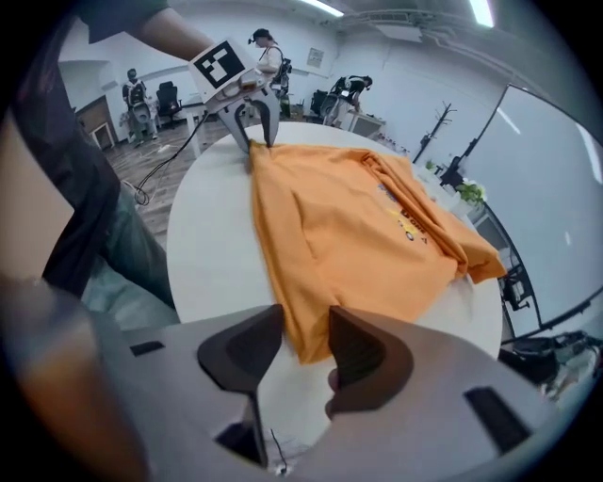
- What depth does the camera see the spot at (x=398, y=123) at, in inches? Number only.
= 85.2
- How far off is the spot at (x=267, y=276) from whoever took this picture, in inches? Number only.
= 4.8
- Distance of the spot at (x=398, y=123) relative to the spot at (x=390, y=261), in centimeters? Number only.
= 361.8
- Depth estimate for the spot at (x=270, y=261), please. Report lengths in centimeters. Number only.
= 12.8
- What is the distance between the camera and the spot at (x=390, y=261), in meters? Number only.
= 0.154
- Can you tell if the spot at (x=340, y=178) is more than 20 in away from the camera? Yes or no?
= No
